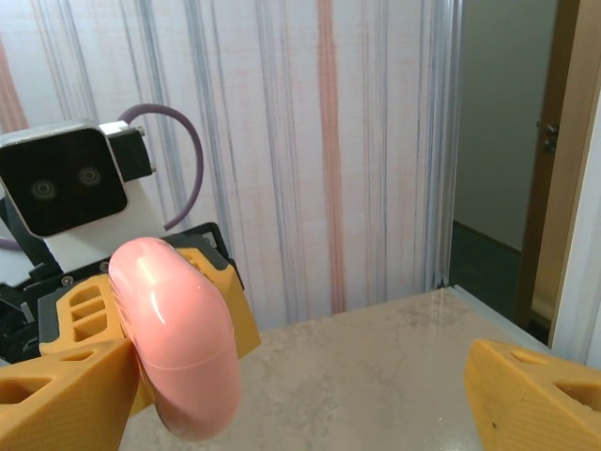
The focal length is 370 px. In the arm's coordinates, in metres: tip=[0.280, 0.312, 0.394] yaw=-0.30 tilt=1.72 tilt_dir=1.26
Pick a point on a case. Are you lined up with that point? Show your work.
Case: at (179, 349)
Going straight down, the gripper lands: below the image
Error right in the image: about -0.025 m
Error up in the image: about -0.011 m, ignoring height (the point only appears above the landing spot because of the viewpoint)
Image right, in the arm's axes = (cos(yaw), sin(yaw)) = (cos(-0.30), sin(-0.30)) = (0.955, -0.296)
Image up, in the arm's axes = (-sin(yaw), cos(yaw)) = (0.296, 0.955)
Move = error right * image right + error up * image up = -0.025 * (0.955, -0.296) + (-0.011) * (0.296, 0.955) = (-0.027, -0.003) m
Goal = tip + move = (0.280, 0.312) + (-0.027, -0.003) = (0.253, 0.309) m
Length of the move = sqrt((-0.027)^2 + (-0.003)^2) = 0.027 m
Lined up (within 0.02 m)? 0.027 >= 0.02, so no
